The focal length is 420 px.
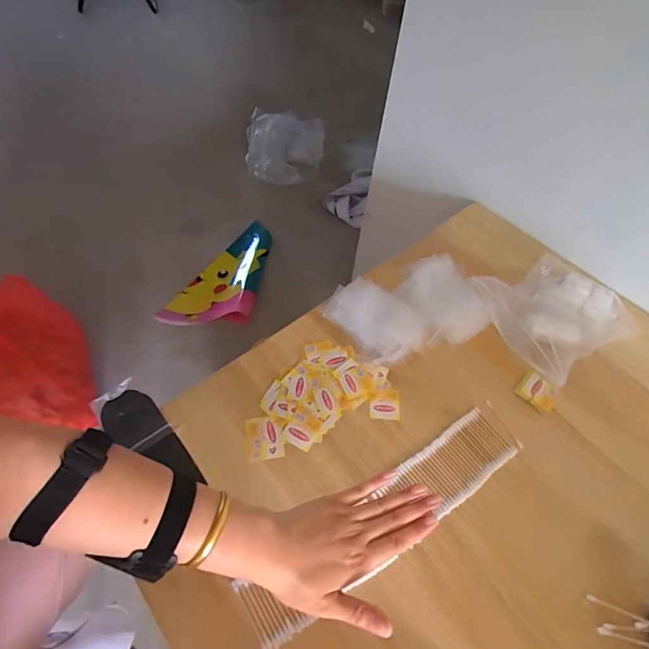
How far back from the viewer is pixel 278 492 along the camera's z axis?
1.582 ft

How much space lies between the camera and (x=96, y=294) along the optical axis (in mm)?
1193

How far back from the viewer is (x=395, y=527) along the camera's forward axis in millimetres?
405

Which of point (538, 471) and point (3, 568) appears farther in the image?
point (538, 471)

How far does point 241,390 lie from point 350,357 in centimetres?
15.5

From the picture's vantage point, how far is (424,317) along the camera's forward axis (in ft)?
2.04

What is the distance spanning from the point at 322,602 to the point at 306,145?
58.96 inches

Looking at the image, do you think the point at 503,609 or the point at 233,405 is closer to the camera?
the point at 503,609

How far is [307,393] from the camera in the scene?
0.55 meters

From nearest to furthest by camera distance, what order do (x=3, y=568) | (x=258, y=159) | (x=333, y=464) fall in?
(x=3, y=568) < (x=333, y=464) < (x=258, y=159)

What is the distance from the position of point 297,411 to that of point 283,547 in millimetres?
188

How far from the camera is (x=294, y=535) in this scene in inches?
15.10

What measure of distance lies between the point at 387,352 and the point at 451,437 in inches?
5.49

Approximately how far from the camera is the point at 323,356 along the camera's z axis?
1.932 ft

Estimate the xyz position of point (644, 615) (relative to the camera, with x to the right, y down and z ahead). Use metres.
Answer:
(0.323, 0.293, 0.425)

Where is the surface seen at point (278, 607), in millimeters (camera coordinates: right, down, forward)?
(-45, 277, 418)

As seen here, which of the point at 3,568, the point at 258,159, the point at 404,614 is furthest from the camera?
the point at 258,159

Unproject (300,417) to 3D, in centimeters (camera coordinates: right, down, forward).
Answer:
(-3.1, 11.7, 53.5)

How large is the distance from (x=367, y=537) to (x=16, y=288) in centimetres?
88.0

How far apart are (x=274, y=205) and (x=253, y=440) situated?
1.12 metres

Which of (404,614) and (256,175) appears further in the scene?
(256,175)

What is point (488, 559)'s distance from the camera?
46.3 cm

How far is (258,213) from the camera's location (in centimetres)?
150.3
